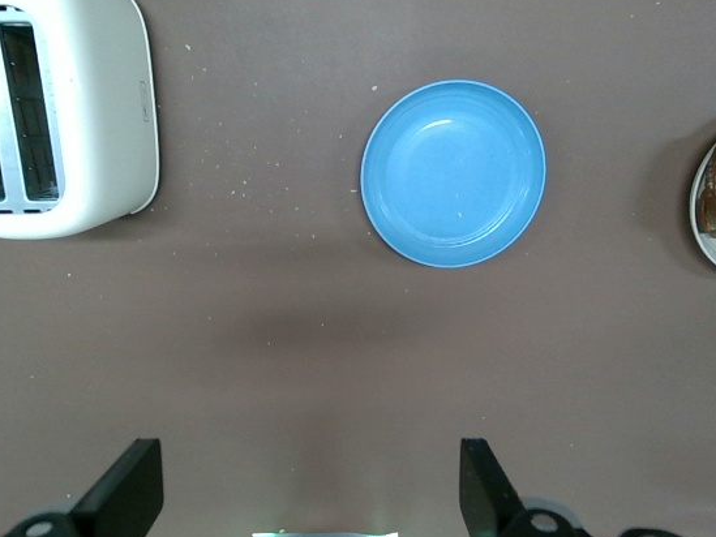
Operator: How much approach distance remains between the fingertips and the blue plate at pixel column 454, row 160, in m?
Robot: Still 0.399 m.
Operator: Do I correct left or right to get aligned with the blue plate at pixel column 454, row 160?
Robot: The blue plate at pixel column 454, row 160? right.
